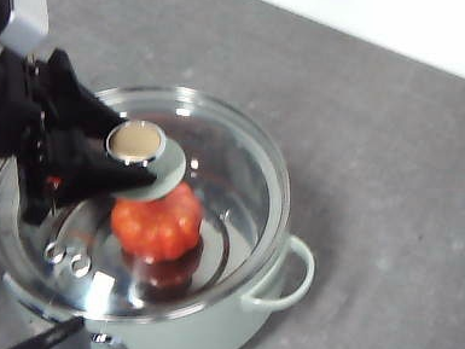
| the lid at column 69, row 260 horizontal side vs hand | left |
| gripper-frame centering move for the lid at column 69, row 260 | left 15.2 cm, then down 9.4 cm |
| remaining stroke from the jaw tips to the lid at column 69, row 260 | 24.3 cm |
